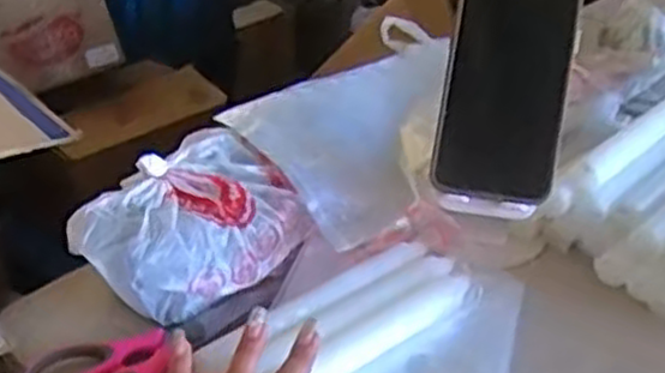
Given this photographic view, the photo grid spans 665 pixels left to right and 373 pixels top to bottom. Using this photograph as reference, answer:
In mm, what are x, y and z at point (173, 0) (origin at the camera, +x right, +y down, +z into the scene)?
(-390, -455, 2056)

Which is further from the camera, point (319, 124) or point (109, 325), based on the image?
point (319, 124)

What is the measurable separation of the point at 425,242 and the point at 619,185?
14.4 cm

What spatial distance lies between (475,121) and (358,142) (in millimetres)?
95

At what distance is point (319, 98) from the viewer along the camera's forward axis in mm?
724

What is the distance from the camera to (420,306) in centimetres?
59.0

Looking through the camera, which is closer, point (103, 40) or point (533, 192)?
point (533, 192)

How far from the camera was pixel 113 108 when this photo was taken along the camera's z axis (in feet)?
5.394

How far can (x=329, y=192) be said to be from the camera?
620 millimetres

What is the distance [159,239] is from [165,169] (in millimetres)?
77

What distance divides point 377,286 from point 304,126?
15.3cm

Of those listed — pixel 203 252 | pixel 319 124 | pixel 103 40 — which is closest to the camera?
pixel 203 252

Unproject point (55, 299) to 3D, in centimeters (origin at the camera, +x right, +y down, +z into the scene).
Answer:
(-20.1, 8.2, 59.1)

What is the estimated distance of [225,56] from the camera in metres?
2.290

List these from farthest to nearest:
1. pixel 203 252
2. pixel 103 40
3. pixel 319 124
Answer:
pixel 103 40 → pixel 319 124 → pixel 203 252

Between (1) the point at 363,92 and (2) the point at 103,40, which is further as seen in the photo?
(2) the point at 103,40

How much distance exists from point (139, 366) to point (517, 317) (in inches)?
10.08

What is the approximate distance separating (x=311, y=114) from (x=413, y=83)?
12.7 cm

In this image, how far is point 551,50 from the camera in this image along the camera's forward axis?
0.631m

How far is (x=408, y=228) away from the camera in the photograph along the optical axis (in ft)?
2.042

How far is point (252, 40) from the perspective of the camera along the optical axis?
2352 mm

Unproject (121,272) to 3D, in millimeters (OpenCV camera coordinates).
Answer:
(-137, 56, 538)

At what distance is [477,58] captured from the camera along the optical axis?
644mm
